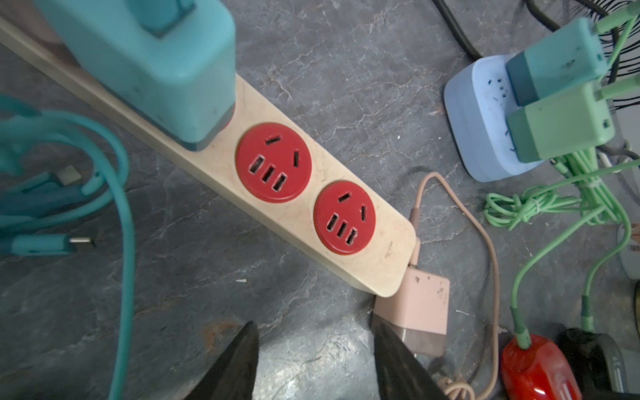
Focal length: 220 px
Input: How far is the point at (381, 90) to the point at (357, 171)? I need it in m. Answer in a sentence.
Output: The actual distance between the point at (381, 90) and the point at (357, 171) is close to 0.070m.
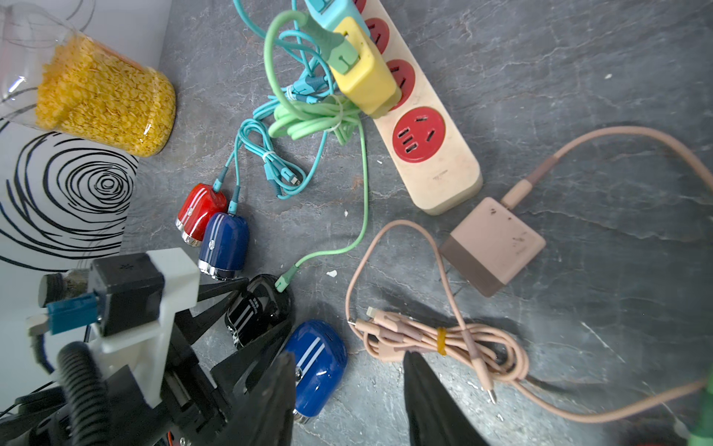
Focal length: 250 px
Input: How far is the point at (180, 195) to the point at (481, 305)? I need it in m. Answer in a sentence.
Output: The actual distance between the point at (180, 195) and the point at (481, 305) is close to 0.419m.
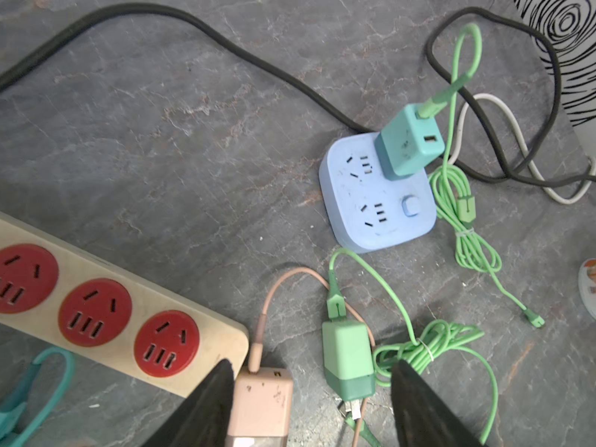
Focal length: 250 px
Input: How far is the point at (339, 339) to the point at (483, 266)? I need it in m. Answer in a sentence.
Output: The actual distance between the point at (339, 339) and the point at (483, 266) is close to 0.167m.
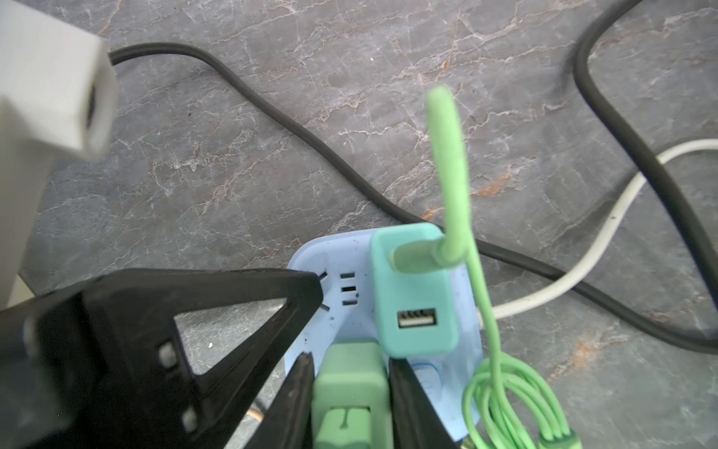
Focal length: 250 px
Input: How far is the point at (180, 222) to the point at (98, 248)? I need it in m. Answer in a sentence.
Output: The actual distance between the point at (180, 222) and the point at (98, 248) is close to 0.064m.
